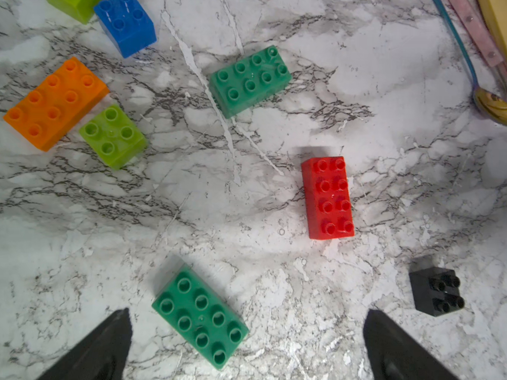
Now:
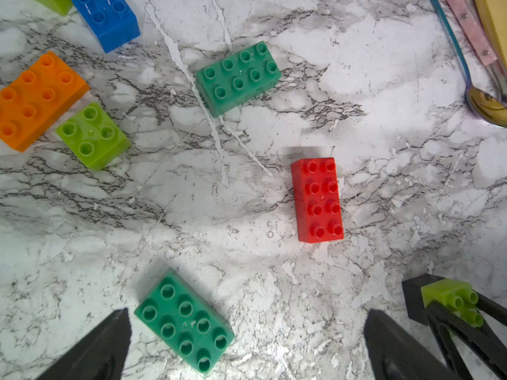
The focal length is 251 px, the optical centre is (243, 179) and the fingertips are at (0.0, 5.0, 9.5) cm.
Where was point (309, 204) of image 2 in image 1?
[320, 202]
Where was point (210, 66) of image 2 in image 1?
[223, 69]
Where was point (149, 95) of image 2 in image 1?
[164, 97]
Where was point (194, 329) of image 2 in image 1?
[209, 323]
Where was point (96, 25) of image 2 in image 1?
[116, 32]
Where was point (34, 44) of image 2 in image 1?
[57, 50]
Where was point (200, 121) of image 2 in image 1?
[213, 122]
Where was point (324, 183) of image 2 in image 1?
[334, 181]
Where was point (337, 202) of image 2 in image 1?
[348, 200]
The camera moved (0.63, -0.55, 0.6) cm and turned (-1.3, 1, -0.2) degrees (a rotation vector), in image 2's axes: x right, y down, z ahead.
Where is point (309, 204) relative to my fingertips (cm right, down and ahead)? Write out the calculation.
Same point in image 1: (320, 202)
Lens distortion: small
Without the rotation = (320, 202) rotated by (1.3, -1, 0.2) degrees = (315, 196)
Disparity in y = 196 − 204 = -8 px, too small to triangulate
Depth ≈ 19.5 cm
Right of the camera = (x − centre x) × depth / focal length = (309 − 243) × 19.5 / 251 = 5.1 cm
Down from the camera = (y − centre y) × depth / focal length = (204 − 179) × 19.5 / 251 = 1.9 cm
From the fingertips = (right, down, depth) − fingertips = (5.1, 1.9, 19.5) − (0.0, 5.0, 9.5) = (5.1, -3.1, 10.0) cm
Between the fingers? no
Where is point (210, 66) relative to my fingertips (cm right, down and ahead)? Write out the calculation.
Same point in image 1: (223, 69)
Lens distortion: small
Without the rotation = (223, 69) rotated by (1.3, -1, 0.2) degrees = (219, 62)
Disparity in x = 219 − 210 = 9 px, too small to triangulate
Depth ≈ 18.5 cm
Right of the camera ≈ -2.5 cm
Down from the camera ≈ -7.8 cm
From the fingertips = (right, down, depth) − fingertips = (-2.5, -7.8, 18.5) − (0.0, 5.0, 9.5) = (-2.5, -12.8, 9.0) cm
Between the fingers? no
